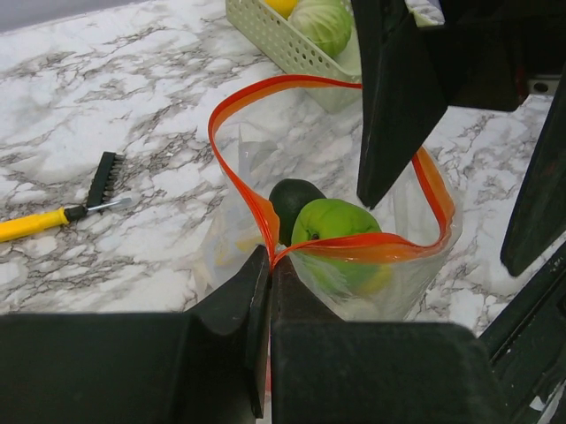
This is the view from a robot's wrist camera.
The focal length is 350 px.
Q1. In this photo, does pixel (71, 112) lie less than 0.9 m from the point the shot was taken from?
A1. Yes

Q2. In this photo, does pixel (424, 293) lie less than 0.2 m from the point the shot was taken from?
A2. No

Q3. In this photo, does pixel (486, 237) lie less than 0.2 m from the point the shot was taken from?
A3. No

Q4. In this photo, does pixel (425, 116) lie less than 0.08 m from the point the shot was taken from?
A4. No

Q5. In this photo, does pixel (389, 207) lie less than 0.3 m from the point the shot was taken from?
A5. No

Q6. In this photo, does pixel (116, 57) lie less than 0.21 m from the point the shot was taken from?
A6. No

